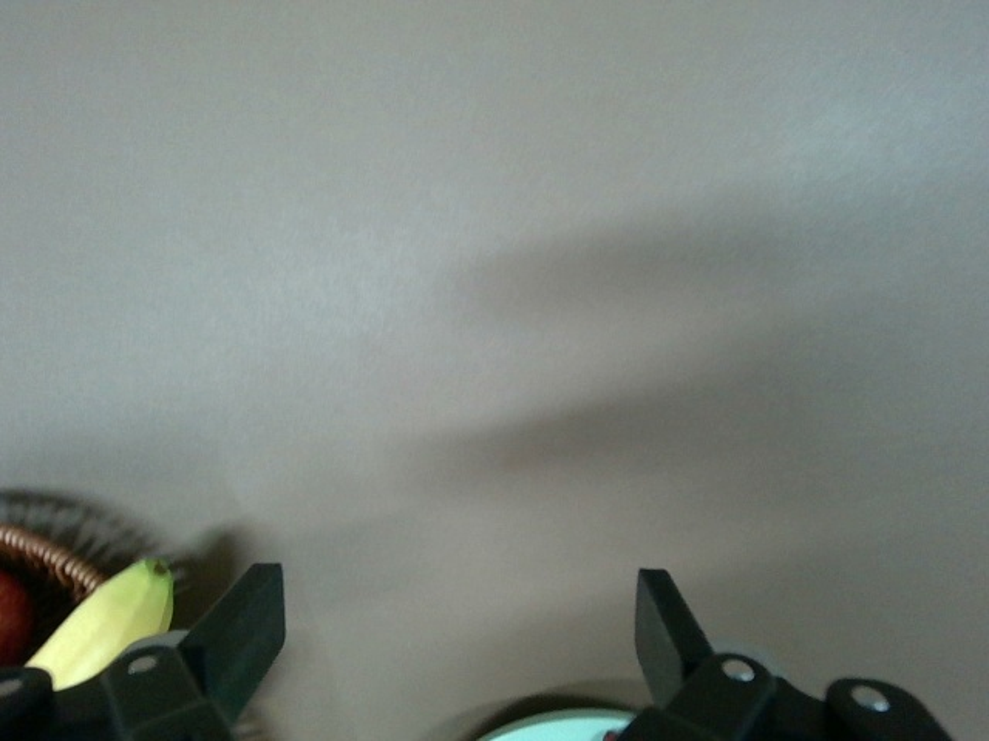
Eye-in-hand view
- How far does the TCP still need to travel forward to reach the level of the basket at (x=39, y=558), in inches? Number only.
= 3.6
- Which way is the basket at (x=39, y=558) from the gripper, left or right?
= left
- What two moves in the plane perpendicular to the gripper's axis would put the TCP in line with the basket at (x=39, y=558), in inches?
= left by 7.5, then down by 1.0
